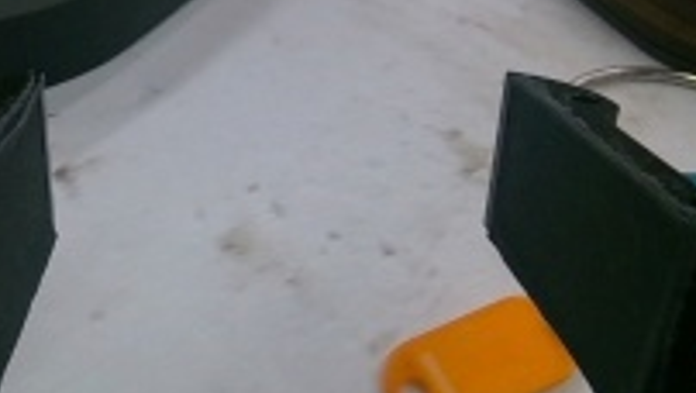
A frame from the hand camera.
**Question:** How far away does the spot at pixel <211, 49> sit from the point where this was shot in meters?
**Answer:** 0.237 m.

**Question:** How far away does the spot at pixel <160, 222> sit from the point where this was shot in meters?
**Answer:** 0.193 m.

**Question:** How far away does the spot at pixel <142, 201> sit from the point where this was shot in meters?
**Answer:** 0.195 m.

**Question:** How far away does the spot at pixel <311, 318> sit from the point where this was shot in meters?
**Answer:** 0.185 m.

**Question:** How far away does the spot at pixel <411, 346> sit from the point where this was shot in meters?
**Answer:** 0.184 m.

